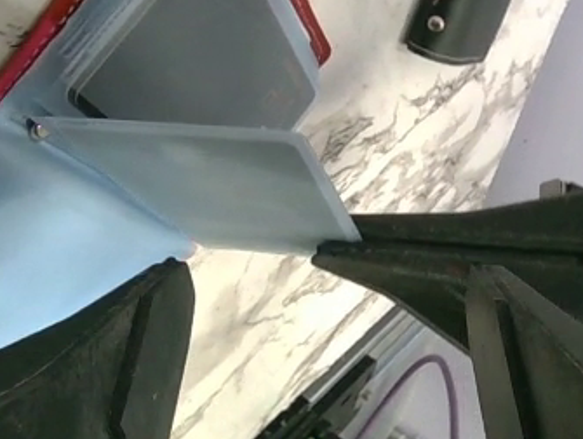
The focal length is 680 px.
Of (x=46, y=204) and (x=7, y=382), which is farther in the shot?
(x=46, y=204)

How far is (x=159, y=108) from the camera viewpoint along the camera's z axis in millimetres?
190

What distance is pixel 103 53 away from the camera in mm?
166

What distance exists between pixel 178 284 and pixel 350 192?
0.699ft

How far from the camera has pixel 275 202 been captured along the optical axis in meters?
0.17

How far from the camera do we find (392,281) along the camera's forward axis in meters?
0.20

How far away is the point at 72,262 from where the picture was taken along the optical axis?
18.9cm

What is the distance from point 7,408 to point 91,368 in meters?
0.02

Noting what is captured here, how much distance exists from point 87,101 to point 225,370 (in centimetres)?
18.7

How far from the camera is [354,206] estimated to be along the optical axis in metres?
0.36

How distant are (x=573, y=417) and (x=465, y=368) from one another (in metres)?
0.71

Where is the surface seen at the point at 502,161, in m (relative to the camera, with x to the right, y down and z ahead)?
(0.200, -0.055, 0.632)

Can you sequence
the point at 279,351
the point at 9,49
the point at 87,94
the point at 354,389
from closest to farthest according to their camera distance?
the point at 9,49
the point at 87,94
the point at 279,351
the point at 354,389

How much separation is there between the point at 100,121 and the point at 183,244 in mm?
78

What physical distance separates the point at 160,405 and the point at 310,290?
0.24m

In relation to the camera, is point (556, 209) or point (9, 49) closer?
point (9, 49)

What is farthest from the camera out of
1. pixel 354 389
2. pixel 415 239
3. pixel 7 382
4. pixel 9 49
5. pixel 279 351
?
pixel 354 389

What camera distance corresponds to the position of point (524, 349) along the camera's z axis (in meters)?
0.10

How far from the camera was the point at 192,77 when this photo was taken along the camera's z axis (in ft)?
0.63

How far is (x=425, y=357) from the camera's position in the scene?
0.75 meters

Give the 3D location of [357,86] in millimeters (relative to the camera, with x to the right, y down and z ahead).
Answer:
(29, -57, 290)

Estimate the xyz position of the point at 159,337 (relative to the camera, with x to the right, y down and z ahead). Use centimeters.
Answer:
(-2.4, 2.1, 12.8)
